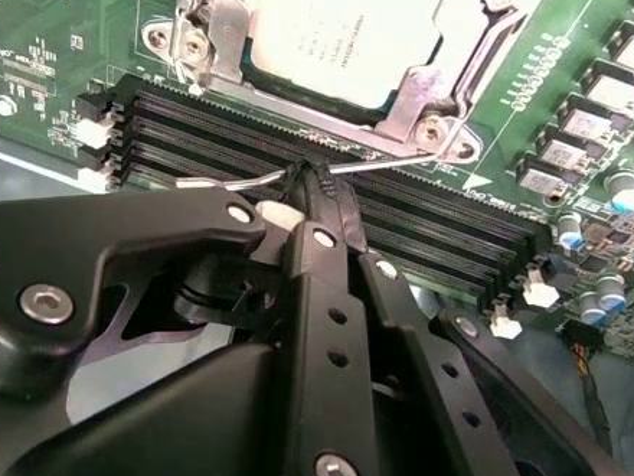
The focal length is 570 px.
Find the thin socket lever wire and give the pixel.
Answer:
(417, 160)

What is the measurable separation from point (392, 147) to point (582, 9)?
60 mm

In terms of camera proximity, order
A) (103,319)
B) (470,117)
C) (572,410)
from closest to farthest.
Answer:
(103,319), (470,117), (572,410)

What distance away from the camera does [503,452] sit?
0.09 metres

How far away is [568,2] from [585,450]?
0.10 meters

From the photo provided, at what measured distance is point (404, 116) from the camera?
6.22 inches

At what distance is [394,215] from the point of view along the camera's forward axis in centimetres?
19.0

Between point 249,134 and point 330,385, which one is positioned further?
point 249,134

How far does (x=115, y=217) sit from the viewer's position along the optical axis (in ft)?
0.31

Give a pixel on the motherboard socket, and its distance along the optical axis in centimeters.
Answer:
(473, 3), 13.5 centimeters

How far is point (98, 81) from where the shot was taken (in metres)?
0.18

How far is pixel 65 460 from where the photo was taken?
0.189 feet

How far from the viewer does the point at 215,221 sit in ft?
0.36

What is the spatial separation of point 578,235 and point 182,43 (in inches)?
5.08

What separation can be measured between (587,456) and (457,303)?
0.390 feet

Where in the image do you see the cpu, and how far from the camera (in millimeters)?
(343, 9), 139 millimeters

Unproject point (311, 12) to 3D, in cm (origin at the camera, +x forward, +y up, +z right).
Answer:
(14.1, 5.6, -0.1)

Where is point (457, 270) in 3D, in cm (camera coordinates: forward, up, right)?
(20.3, -1.1, 4.9)

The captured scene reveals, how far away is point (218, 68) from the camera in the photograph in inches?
6.24

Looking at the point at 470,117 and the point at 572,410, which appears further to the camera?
the point at 572,410
